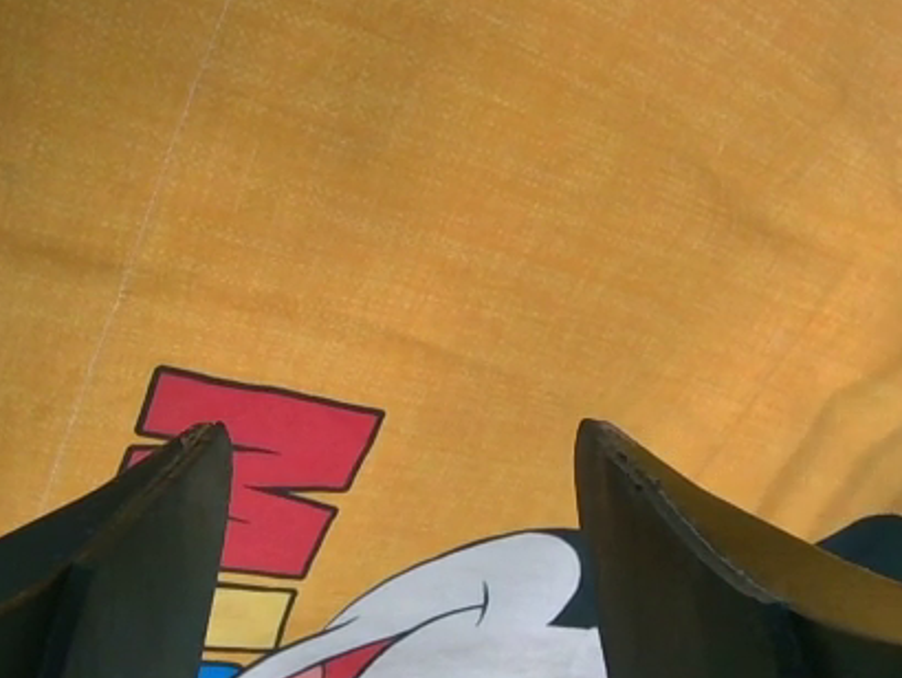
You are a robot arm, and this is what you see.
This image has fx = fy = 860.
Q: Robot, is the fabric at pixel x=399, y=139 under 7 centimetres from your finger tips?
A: No
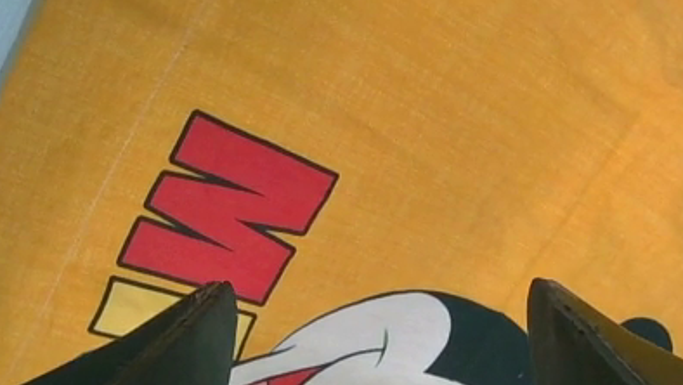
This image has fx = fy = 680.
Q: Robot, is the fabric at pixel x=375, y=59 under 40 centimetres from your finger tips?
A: Yes
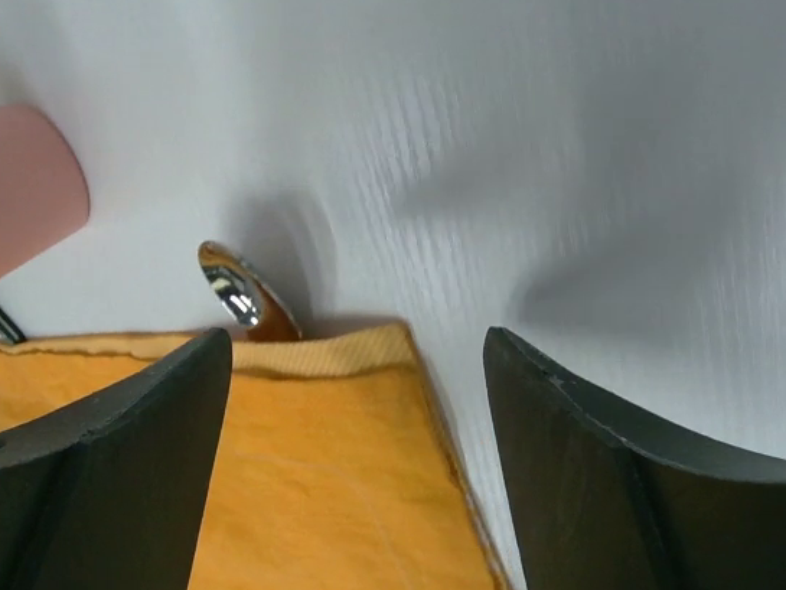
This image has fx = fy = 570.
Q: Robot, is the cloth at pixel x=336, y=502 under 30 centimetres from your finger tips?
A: Yes
